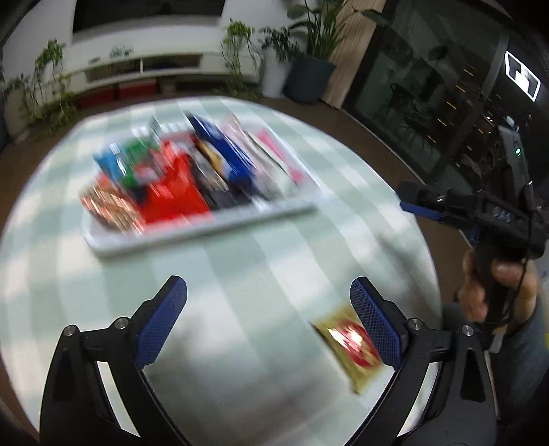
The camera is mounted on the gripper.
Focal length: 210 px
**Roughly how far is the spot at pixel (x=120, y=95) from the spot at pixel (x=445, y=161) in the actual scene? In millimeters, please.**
approx. 3019 mm

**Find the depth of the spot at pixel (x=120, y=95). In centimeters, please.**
approx. 122.2 cm

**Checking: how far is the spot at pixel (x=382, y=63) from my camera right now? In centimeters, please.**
approx. 176.6 cm

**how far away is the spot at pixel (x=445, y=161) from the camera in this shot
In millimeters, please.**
approx. 1476 mm

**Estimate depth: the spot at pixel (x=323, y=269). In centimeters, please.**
approx. 22.2 cm

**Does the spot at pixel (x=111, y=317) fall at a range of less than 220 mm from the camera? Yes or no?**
yes

